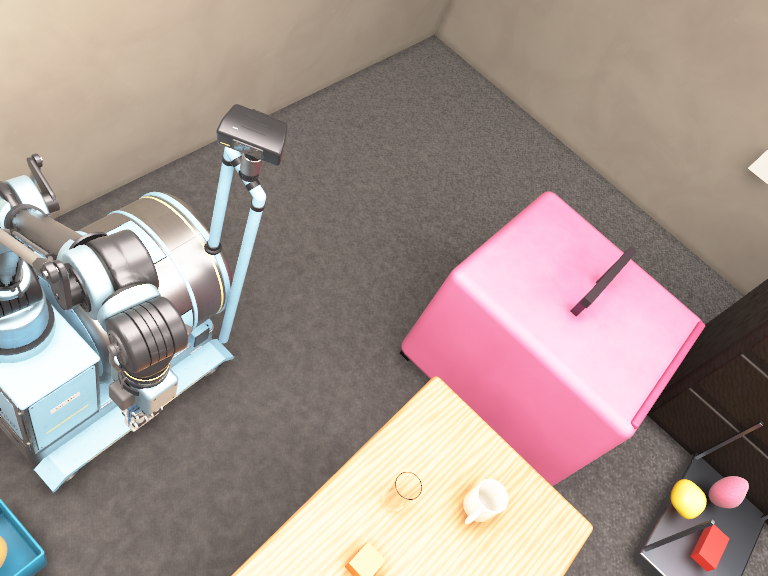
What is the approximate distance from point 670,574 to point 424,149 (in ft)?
7.325

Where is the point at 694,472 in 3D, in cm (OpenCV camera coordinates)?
(130.4, 77.5, 291.0)

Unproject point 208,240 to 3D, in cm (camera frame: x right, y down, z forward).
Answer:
(-51.3, -13.9, 202.5)

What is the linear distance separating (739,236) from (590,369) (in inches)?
73.18

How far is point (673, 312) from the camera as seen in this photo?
8.446 feet

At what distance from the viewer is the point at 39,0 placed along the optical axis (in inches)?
76.54

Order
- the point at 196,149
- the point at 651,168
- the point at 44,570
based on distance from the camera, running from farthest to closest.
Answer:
the point at 651,168 → the point at 196,149 → the point at 44,570

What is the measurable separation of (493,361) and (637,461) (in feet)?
3.229

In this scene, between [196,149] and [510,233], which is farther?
[196,149]

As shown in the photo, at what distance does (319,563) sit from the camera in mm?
1607

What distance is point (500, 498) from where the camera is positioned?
1.775 m

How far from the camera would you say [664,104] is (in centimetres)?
352.7

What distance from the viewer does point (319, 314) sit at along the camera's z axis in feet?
9.335

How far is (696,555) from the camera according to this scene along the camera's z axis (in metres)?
2.633

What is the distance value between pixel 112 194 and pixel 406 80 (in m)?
1.789

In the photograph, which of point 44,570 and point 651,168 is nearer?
point 44,570

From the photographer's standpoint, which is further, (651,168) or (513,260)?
(651,168)

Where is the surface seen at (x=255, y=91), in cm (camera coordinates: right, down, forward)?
(-58.2, -89.0, 313.8)

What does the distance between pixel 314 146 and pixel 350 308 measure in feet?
3.010

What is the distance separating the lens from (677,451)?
9.992 feet

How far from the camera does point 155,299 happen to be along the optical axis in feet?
2.871

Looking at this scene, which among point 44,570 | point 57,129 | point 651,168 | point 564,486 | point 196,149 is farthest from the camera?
point 651,168

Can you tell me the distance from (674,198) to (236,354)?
8.270 feet
